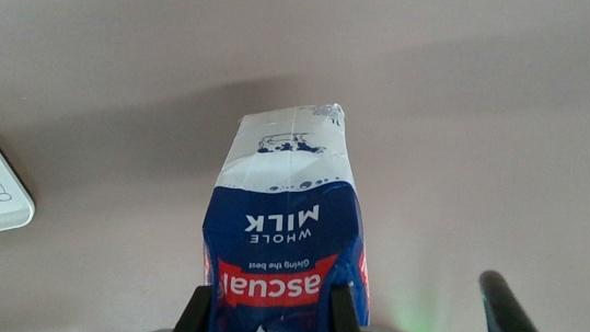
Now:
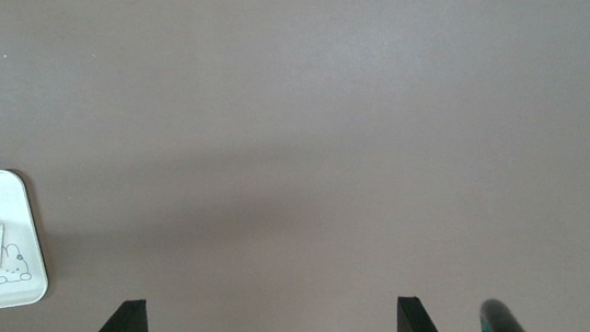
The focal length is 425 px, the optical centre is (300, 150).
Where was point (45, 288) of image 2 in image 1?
[32, 208]
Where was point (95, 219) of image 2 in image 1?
[68, 122]
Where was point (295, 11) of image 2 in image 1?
out of view
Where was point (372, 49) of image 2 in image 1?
out of view
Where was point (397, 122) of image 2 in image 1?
out of view
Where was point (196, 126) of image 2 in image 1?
out of view
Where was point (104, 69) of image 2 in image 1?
out of view
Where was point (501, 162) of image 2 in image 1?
out of view
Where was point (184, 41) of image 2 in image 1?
out of view
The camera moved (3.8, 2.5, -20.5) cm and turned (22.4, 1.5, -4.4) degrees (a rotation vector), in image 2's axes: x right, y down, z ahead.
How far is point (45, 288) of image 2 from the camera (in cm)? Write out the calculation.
In image 1: (32, 208)
Lens distortion: small
With the camera's turn undone = (32, 208) rotated by (-22.4, -1.5, 4.4) degrees = (-33, 373)
Disparity in y = 373 − 288 = 85 px
Pixels from centre = 373 − 150 = 223 px
Depth = (focal length × move down − pixels from centre × move ahead) ÷ disparity = (425 × 2.5 − 223 × (-20.5)) ÷ 85 = (1062.5 − (-4571.5)) ÷ 85 = 5634 ÷ 85 = 66.3 cm
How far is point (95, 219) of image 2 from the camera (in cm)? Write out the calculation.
In image 1: (68, 122)
Lens distortion: small
With the camera's turn undone = (68, 122) rotated by (-22.4, -1.5, 4.4) degrees = (39, 274)
Disparity in x = 39 − 95 = -56 px
Pixels from centre = 39 − 300 = -261 px
Depth = (focal length × move right − pixels from centre × move ahead) ÷ disparity = (425 × 3.8 − (-261) × (-20.5)) ÷ (-56) = (1615 − 5350.5) ÷ (-56) = -3735.5 ÷ (-56) = 66.7 cm
